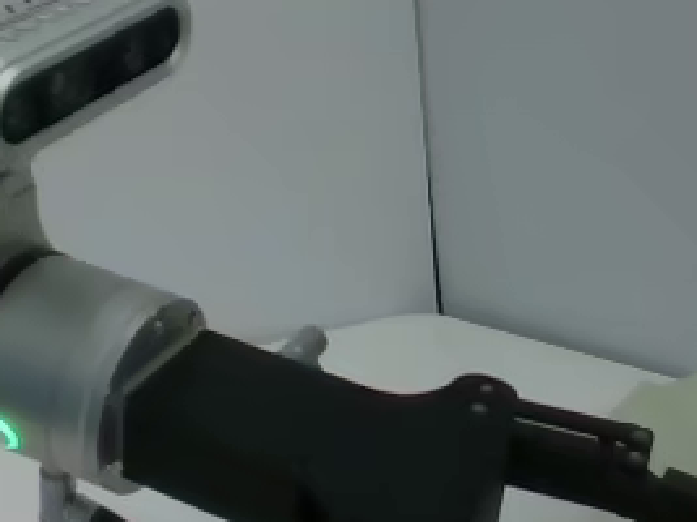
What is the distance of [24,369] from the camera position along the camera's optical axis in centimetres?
42.0

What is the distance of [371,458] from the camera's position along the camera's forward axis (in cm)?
39.1

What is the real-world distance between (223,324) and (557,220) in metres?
0.215

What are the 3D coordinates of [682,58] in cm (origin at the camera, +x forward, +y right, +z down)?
(78.5, 16.5, -10.0)

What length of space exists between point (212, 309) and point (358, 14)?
0.205m

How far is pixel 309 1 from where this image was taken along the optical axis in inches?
37.94

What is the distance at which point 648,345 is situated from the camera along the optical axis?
846 mm

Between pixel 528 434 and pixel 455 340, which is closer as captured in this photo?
pixel 528 434

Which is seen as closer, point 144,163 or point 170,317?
point 170,317

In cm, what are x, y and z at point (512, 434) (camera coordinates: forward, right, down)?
(40.3, 4.2, 4.4)

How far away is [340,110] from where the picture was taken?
984mm

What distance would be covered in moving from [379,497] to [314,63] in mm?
616

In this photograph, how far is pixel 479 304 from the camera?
0.993 metres

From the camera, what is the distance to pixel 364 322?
1.009m

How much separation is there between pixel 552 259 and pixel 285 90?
7.62 inches

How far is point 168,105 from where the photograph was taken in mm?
928

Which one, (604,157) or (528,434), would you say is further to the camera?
(604,157)

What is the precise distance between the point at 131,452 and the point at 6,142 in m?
0.087

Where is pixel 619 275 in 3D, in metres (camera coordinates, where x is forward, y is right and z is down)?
(0.858, 0.146, 0.008)

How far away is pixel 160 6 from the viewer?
1.398 ft

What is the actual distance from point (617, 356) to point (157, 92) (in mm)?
304
